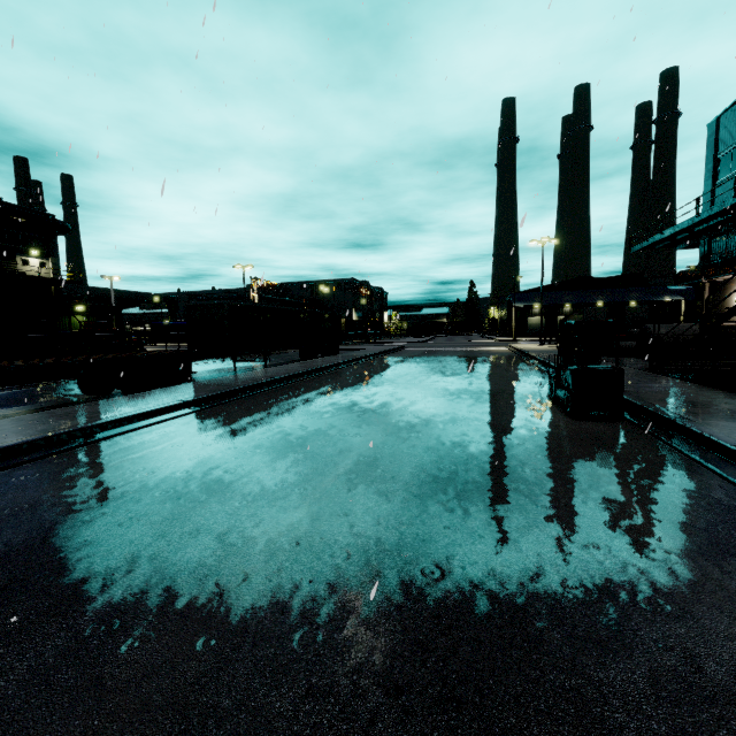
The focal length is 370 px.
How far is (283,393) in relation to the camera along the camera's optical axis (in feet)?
42.0

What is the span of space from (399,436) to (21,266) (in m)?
47.1

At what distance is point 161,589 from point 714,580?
4587 millimetres

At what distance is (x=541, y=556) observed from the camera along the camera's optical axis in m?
3.41

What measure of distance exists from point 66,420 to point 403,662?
9.23 m

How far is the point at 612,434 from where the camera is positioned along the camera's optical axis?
7.16m

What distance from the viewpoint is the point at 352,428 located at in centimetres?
804

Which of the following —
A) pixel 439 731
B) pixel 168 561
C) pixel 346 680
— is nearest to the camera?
pixel 439 731

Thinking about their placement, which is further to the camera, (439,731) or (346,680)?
(346,680)

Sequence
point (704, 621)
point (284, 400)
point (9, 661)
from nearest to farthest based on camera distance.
point (9, 661) → point (704, 621) → point (284, 400)

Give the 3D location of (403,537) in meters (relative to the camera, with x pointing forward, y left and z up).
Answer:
(3.76, -0.36, -1.73)

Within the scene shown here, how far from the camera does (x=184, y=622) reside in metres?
2.72

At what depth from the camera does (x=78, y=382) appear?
540 inches

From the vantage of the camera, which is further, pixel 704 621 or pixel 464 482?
pixel 464 482

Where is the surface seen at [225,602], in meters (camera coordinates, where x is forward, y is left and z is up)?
(2.92, 1.13, -1.86)

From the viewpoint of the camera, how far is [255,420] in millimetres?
8992

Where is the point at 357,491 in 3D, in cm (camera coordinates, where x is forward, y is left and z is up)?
(487, 14, -164)

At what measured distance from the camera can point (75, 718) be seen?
2.05 m

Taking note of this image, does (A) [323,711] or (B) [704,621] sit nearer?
(A) [323,711]

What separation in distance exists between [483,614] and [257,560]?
2023 millimetres

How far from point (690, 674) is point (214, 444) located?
6.93m

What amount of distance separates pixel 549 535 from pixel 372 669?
7.63ft

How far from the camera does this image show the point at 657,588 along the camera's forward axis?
2.96 metres
